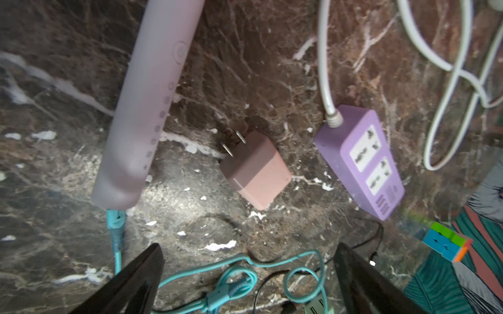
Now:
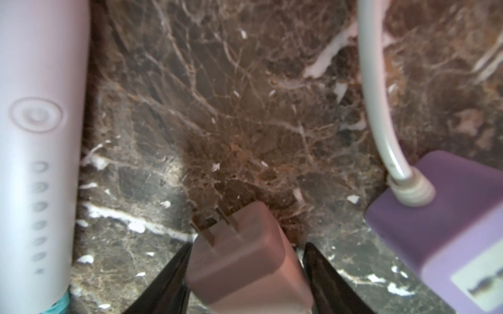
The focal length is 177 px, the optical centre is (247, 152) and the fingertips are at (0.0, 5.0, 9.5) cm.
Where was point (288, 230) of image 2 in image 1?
[279, 149]
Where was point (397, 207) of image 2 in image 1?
[328, 129]
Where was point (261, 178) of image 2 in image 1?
[269, 115]
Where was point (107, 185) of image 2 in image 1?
[177, 115]
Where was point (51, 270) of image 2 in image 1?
[147, 170]
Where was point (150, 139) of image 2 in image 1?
[212, 84]
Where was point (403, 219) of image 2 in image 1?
[332, 133]
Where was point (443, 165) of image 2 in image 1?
[345, 109]
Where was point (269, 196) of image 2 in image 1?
[272, 127]
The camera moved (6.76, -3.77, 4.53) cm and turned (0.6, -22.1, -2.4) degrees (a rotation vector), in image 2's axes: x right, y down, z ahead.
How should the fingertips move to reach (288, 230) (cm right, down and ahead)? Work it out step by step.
Same point in image 1: (279, 149)
Lens distortion: small
With the camera's turn undone = (279, 149) rotated by (-0.6, 22.1, 2.4) degrees = (359, 154)
Parallax in y = 154 - 230 = -76 px
Pixels from centre = 154 - 152 = 2 px
Depth = (focal length × move down - pixels from centre × move ahead) / parallax = (177 × (-3.77) - 2 × 4.53) / (-76) = (-667.29 - 9.06) / (-76) = -676.35 / (-76) = 8.9 cm
Right of the camera ≈ 2.1 cm
Down from the camera ≈ 3.7 cm
Offset = (right, down, depth) - fingertips = (2.1, 3.7, 8.9) - (0.0, 5.0, 9.5) = (2.1, -1.3, -0.6) cm
Between the fingers? maybe
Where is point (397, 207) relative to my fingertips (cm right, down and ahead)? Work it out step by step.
Same point in image 1: (328, 129)
Lens distortion: small
With the camera's turn undone = (328, 129) rotated by (-0.6, 22.1, 2.4) degrees = (436, 130)
Parallax in y = 130 - 207 = -77 px
Pixels from centre = 130 - 152 = -22 px
Depth = (focal length × move down - pixels from centre × move ahead) / parallax = (177 × (-3.77) - (-22) × 4.53) / (-77) = (-667.29 - (-99.66)) / (-77) = -567.63 / (-77) = 7.4 cm
Right of the camera = (x - centre x) × depth / focal length = (397 - 247) × 7.4 / 177 = 6.3 cm
Down from the camera = (y - centre y) × depth / focal length = (207 - 152) × 7.4 / 177 = 2.3 cm
Offset = (right, down, depth) - fingertips = (6.3, 2.3, 7.4) - (0.0, 5.0, 9.5) = (6.3, -2.7, -2.1) cm
Between the fingers? no
